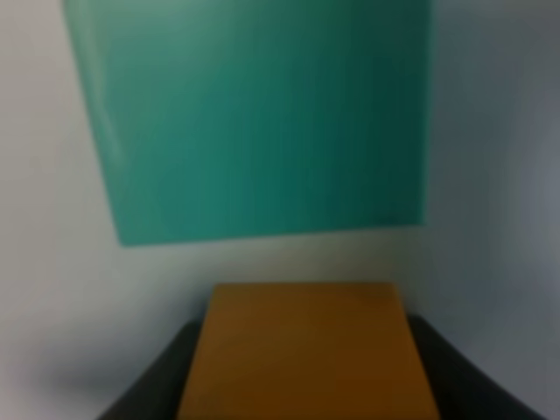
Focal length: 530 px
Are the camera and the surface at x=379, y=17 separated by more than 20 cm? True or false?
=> False
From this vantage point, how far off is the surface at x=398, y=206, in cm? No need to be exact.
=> 11 cm
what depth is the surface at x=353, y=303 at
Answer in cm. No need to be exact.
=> 11 cm
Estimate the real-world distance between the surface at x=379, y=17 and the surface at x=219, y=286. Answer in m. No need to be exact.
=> 0.06 m
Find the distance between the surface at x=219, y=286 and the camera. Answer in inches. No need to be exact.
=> 5 in
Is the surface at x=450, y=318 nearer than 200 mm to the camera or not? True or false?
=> True
